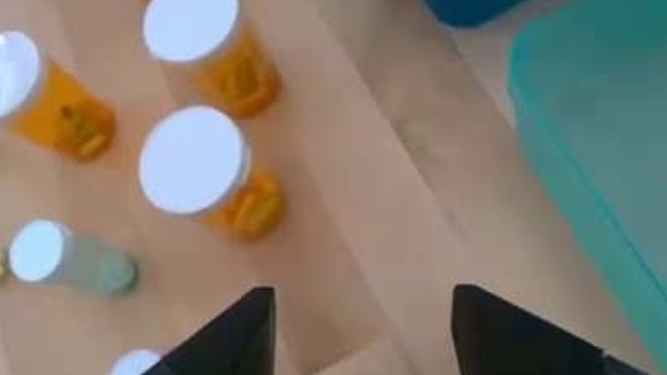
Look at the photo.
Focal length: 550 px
How far is the point at (x=109, y=123) from me, looking through this camera (centimeters)? Digits only. 30
Please tell me the depth of the point at (x=187, y=209) as seen from the camera. Measure in centimeters. Digits only. 20
what depth is the point at (x=107, y=187) at
Measure in centimeters. Digits only. 29
Can you tell if the point at (x=511, y=131) is more than 10 cm away from the camera? (Y/N) Y
